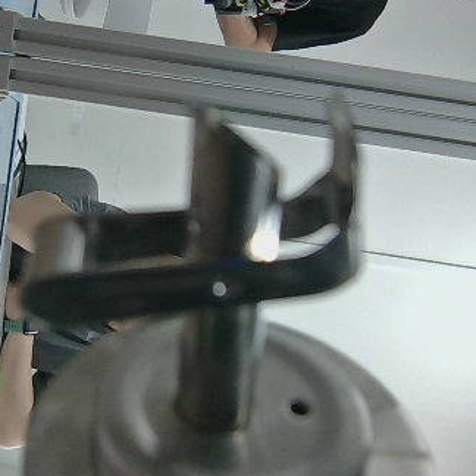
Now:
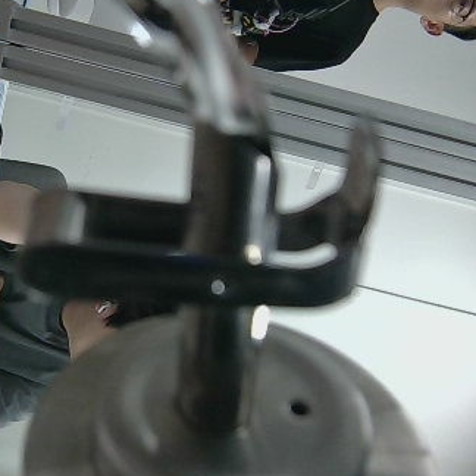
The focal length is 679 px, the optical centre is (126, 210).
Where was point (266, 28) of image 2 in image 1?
[282, 7]
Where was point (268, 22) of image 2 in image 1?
[282, 1]
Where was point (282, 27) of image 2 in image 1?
[298, 3]
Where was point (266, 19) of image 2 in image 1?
out of view
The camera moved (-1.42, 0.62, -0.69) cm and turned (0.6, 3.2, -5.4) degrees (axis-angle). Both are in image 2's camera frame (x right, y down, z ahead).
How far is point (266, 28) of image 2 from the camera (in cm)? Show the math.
In image 1: (282, 7)
Lens distortion: small
With the camera's turn undone = (282, 7) rotated by (-0.6, -3.2, 5.4) degrees = (260, 31)
Shift in x = 260 - 266 = -6 px, too small to triangulate
Estimated depth: about 126.7 cm
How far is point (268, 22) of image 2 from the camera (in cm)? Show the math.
In image 1: (282, 1)
Lens distortion: small
With the camera's turn undone = (282, 1) rotated by (-0.6, -3.2, 5.4) degrees = (260, 25)
Shift in x = 260 - 268 = -8 px, too small to triangulate
Estimated depth: about 124.7 cm
